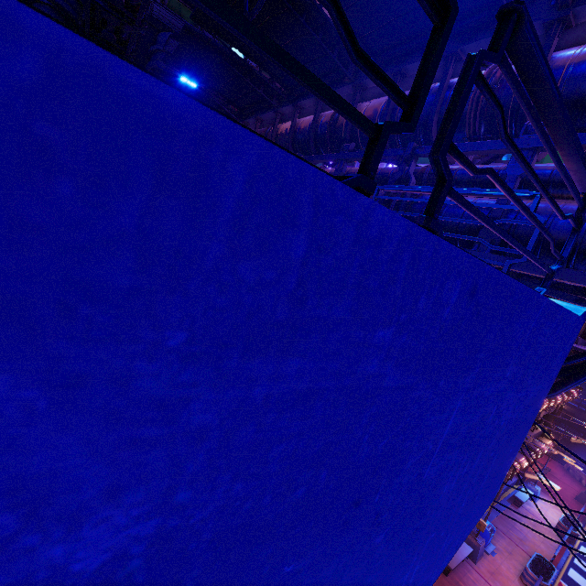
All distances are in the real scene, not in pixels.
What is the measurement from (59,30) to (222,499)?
1.31 meters

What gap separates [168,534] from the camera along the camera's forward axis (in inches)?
37.9

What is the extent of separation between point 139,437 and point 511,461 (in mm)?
4731

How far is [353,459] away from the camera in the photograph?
1481 millimetres

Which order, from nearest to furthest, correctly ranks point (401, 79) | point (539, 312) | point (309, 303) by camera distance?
point (309, 303) → point (539, 312) → point (401, 79)

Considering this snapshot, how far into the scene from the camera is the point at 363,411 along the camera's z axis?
1389 millimetres

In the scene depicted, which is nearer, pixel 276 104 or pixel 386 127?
pixel 386 127

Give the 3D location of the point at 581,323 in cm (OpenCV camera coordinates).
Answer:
(339, 36, 344)

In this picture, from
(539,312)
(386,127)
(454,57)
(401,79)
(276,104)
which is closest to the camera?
(386,127)

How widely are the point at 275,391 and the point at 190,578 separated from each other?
79cm

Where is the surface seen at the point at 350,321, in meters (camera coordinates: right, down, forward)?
(0.22, 0.11, 1.12)

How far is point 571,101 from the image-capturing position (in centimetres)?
520

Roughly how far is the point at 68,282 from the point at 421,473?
95.1 inches

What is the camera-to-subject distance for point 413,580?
2928 millimetres

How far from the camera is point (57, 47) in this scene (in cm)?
49

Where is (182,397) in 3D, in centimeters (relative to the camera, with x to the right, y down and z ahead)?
(-31, 30, 83)

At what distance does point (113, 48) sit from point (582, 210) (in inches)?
1042

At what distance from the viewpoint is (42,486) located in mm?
697

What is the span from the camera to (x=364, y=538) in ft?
6.22

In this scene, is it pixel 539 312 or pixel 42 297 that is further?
pixel 539 312

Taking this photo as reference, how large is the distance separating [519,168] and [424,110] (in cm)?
317

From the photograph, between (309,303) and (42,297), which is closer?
(42,297)

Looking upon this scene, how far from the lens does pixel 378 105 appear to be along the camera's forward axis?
8.66 meters
